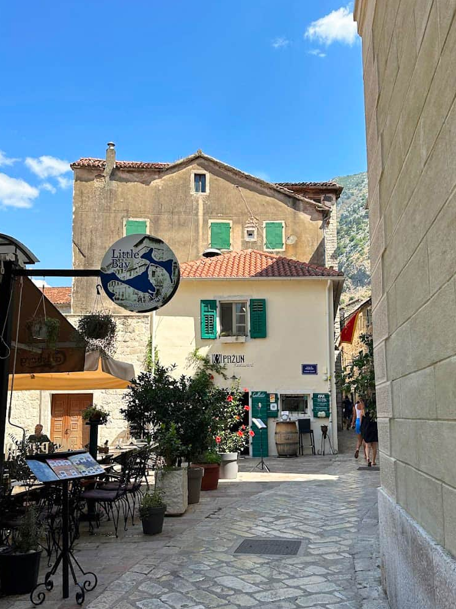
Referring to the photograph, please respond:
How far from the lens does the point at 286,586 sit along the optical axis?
16.1 feet

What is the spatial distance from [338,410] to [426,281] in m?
26.3

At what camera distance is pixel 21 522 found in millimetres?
5343

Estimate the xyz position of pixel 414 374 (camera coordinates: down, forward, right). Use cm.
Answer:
(41, 330, 108)

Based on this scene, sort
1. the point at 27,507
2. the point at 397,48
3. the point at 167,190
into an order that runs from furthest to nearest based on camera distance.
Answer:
the point at 167,190 → the point at 27,507 → the point at 397,48

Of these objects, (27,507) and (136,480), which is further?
(136,480)

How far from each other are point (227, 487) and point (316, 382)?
25.7ft

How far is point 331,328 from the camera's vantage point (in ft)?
62.0

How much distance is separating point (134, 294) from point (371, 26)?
311cm

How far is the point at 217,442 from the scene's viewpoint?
37.4 feet

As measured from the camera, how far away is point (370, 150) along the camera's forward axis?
16.8ft

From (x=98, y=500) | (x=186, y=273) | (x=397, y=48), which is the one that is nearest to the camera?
(x=397, y=48)

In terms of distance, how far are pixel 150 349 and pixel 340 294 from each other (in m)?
7.57

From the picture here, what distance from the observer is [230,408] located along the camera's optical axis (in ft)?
39.5

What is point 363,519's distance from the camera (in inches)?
303

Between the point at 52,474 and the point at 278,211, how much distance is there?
20.1m

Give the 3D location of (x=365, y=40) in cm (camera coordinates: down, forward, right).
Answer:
(-246, 543, 129)

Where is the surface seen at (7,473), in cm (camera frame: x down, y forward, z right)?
(204, 692, -266)

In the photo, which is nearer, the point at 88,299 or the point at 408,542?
the point at 408,542

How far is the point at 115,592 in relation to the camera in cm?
478

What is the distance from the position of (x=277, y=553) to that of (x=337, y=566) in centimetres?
76

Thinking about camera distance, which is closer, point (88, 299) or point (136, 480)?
point (136, 480)

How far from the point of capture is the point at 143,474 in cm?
780
